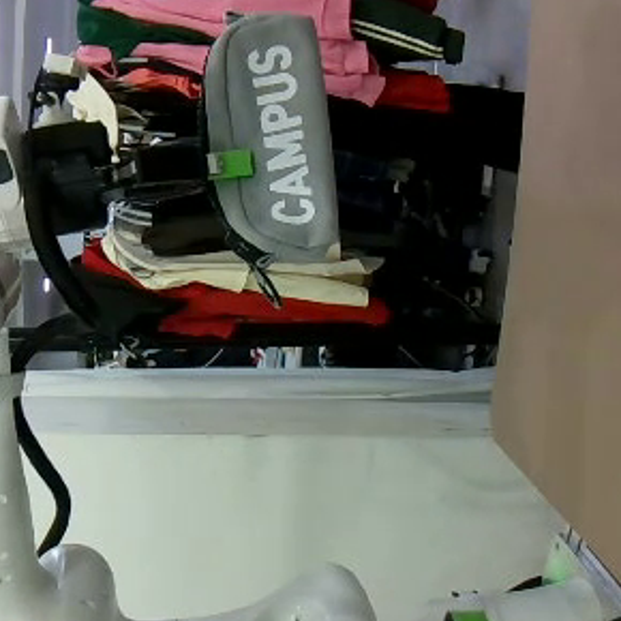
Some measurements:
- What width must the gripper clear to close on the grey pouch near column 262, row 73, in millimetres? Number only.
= 97
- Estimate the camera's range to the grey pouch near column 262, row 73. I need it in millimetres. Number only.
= 589
